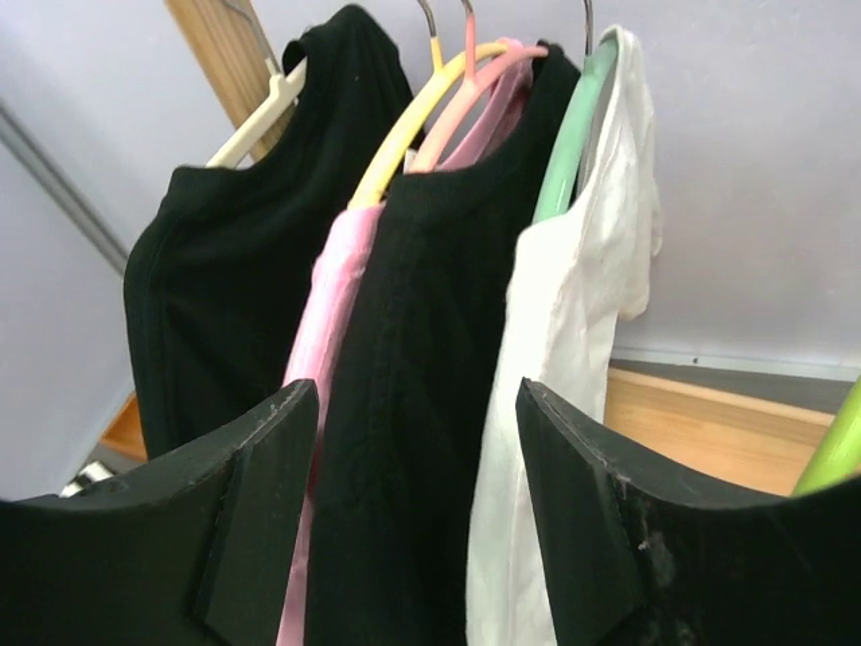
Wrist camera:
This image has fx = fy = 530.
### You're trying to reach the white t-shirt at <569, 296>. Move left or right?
Right, as far as I can tell.

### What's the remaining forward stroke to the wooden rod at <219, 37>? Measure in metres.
Still 0.230 m.

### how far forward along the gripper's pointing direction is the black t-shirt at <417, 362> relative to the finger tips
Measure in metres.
Close to 0.044 m.

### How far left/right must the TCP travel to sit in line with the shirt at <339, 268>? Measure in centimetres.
Roughly 3.0 cm left for the shirt at <339, 268>.

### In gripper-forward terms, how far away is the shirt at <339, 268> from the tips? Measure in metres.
0.068 m more.

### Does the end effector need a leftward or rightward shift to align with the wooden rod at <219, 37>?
Left.

